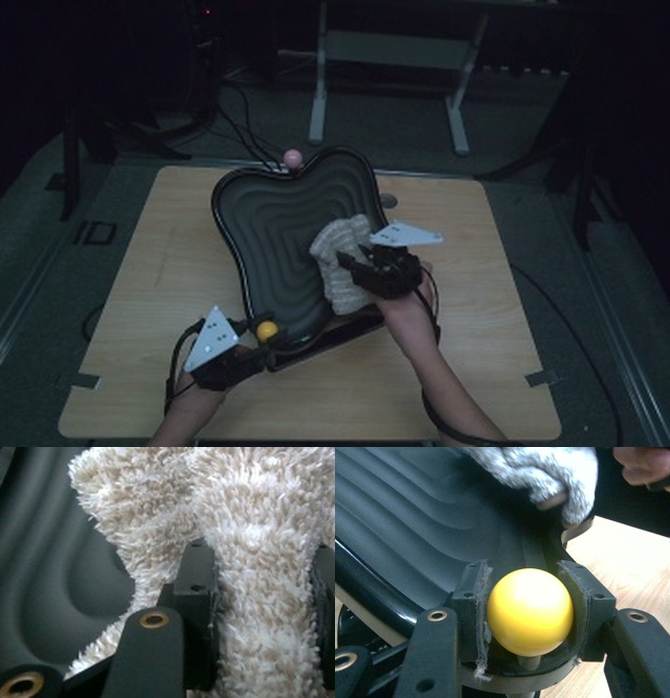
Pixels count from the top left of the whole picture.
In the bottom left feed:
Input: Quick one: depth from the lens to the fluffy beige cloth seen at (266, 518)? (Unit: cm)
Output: Looks like 9.0 cm.
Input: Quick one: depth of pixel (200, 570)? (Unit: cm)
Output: 8.7 cm or so.
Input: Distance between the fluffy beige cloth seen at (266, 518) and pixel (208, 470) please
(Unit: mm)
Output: The distance is about 27 mm.
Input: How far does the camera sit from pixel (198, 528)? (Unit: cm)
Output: I'd say 11.2 cm.
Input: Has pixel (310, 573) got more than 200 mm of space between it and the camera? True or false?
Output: False.
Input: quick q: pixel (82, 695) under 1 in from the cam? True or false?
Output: False.
